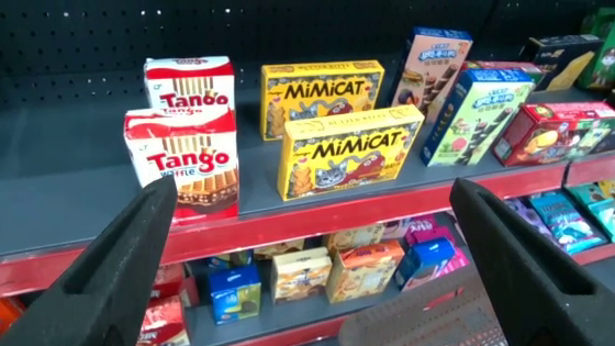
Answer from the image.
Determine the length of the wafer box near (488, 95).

0.147 m

